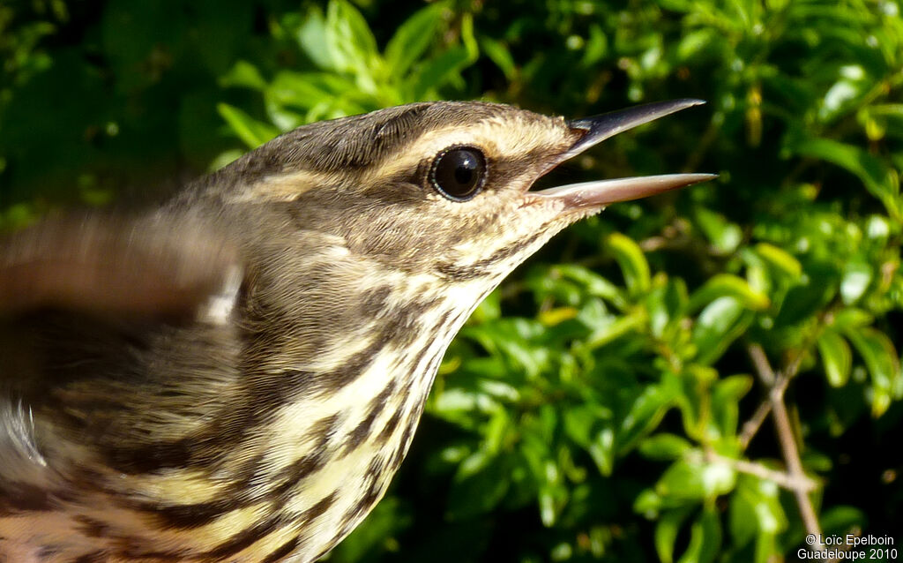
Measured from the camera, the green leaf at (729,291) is 7.8 inches away.
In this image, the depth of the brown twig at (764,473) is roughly 8.4 inches.
